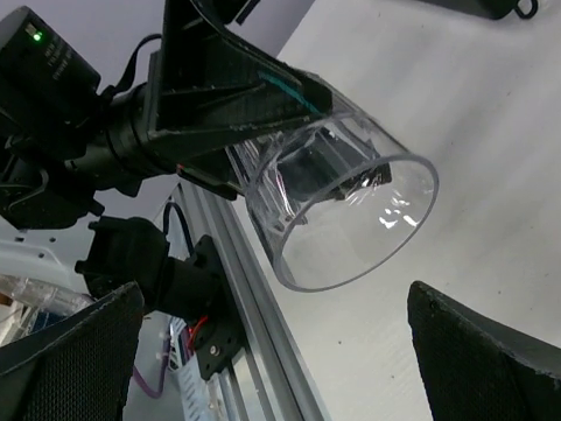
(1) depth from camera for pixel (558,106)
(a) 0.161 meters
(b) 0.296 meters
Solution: b
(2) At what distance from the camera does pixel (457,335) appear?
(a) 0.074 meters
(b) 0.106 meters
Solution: b
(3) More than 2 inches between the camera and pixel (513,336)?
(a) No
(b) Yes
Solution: b
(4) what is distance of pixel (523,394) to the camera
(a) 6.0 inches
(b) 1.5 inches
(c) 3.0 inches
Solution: c
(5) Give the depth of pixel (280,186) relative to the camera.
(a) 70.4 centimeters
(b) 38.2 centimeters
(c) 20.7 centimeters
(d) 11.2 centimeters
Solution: c
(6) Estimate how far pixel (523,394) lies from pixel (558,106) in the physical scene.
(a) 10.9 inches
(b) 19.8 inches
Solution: a
